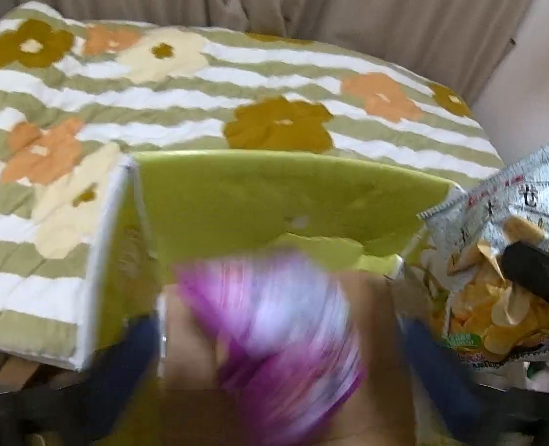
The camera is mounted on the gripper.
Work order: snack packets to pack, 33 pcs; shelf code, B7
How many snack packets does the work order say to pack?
33 pcs

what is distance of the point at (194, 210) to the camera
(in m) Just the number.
0.199

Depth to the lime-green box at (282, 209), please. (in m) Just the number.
0.218

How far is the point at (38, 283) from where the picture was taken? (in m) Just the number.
0.387

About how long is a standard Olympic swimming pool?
An Olympic swimming pool is 50 metres long.

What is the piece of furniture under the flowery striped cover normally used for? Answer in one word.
Sleeping

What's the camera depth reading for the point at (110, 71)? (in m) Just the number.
0.673

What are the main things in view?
Green box, two shiny packets, flowery bedding, curtain, gripper

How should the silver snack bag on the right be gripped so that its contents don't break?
Gently, by its edge

